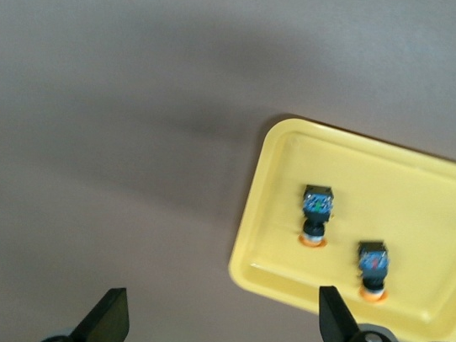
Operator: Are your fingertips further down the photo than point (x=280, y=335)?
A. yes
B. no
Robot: B. no
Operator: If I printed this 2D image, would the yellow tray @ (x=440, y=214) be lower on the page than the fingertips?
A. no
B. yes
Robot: A. no
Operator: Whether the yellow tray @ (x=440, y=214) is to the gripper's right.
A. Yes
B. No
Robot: A. Yes
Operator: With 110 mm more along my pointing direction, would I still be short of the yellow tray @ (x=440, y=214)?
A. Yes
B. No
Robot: A. Yes
